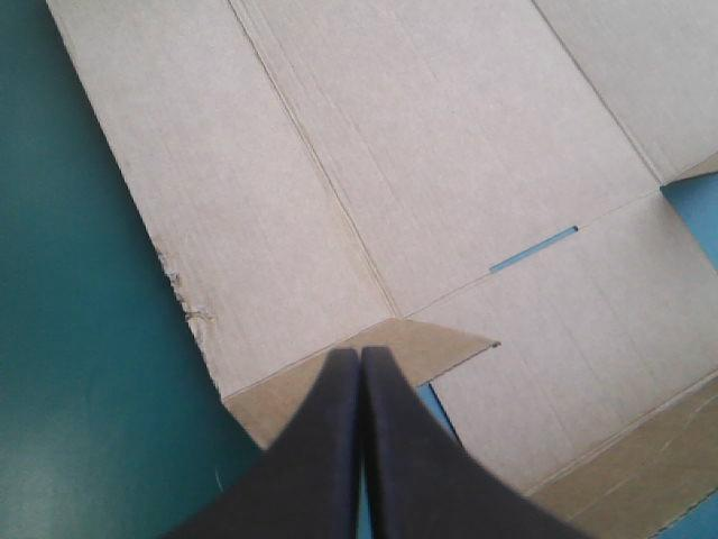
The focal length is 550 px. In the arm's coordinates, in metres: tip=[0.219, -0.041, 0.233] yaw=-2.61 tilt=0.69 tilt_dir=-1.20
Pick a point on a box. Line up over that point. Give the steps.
Box: pixel (450, 146)
Going straight down, the gripper lands at: (318, 407)
Gap right in the image ≈ 0.076 m
Gap up in the image ≈ 0.143 m
Image right, in the arm's axes = (cos(yaw), sin(yaw)) = (cos(-2.61), sin(-2.61)) = (-0.862, -0.507)
Image up, in the arm's axes = (-sin(yaw), cos(yaw)) = (0.507, -0.862)
Move = gap right × image right + gap up × image up = 0.076 × (-0.862, -0.507) + 0.143 × (0.507, -0.862) = (0.007, -0.162) m
Target = tip + move = (0.219, -0.041) + (0.007, -0.162) = (0.226, -0.203) m
Length of the move = √(0.007² + (-0.162)²) = 0.162 m
Lined up already (within 0.02 m)? 0.162 ≥ 0.02, so no
